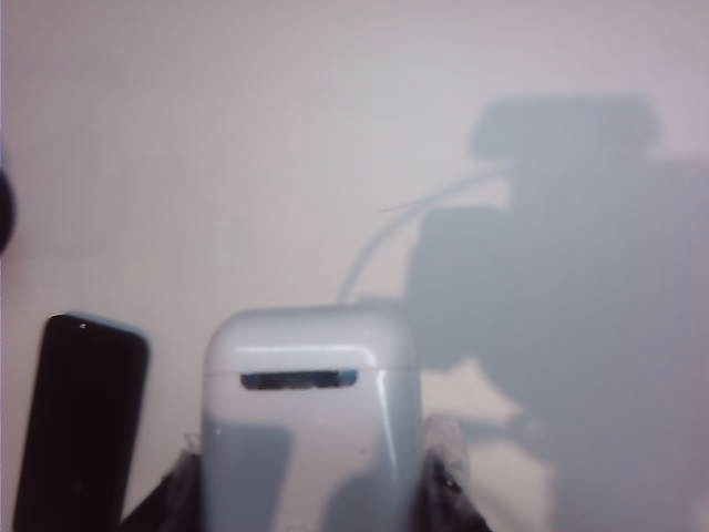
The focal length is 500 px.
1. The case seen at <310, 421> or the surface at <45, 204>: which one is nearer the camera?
The case seen at <310, 421>
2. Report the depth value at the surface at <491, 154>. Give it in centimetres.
26.8 cm
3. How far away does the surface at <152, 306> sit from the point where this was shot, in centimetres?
33.0 cm
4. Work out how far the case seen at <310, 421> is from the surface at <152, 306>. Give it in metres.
0.274 m
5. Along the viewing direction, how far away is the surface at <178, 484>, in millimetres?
85 mm
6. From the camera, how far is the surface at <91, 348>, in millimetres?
329 mm
